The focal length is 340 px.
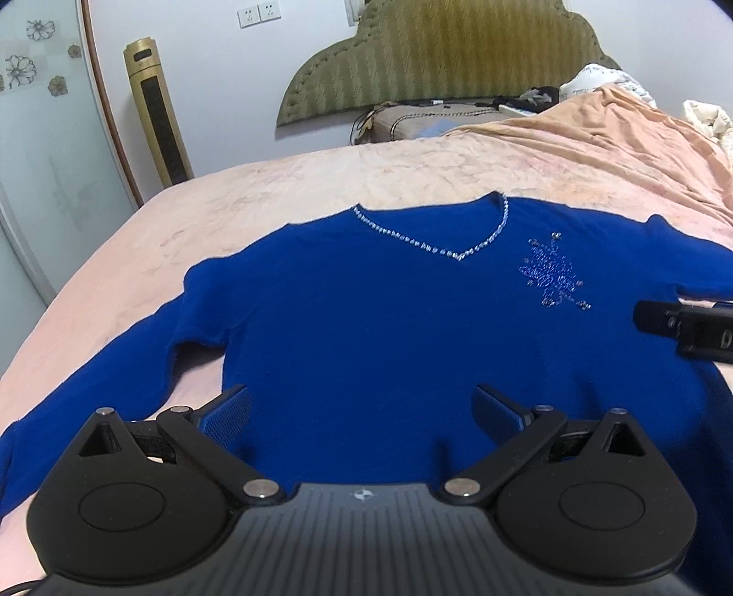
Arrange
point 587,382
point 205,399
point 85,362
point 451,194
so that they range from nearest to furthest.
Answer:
point 587,382
point 205,399
point 85,362
point 451,194

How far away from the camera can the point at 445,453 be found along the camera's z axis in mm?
186

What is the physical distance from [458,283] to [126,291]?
1.380ft

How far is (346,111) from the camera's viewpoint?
132.8 cm

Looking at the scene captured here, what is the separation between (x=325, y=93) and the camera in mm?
1243

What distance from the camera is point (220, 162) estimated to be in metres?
1.359

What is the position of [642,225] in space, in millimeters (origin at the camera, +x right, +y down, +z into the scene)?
(354, -99, 320)

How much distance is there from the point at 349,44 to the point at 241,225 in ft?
3.800

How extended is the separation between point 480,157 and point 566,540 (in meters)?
0.653

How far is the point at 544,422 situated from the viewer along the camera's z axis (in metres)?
0.083

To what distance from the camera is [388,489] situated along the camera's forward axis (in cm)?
6.0

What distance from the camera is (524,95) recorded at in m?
1.009

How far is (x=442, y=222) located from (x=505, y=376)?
23.0 centimetres

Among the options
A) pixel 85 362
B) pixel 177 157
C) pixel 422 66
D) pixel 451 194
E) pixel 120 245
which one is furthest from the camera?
pixel 422 66

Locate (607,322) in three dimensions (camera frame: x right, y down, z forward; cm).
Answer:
(20.0, 1.5, 23.0)

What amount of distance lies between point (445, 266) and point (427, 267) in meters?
0.017

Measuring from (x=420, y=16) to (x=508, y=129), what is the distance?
3.113ft

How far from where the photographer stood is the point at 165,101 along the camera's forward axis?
3.102 ft

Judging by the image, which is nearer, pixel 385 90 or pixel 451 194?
pixel 451 194

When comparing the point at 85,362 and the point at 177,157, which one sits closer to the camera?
the point at 85,362

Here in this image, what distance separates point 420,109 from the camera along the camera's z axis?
1.153 meters

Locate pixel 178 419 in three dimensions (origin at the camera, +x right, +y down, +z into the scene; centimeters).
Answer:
(-5.3, 3.3, 8.5)

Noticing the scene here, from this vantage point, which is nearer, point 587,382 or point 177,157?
point 587,382
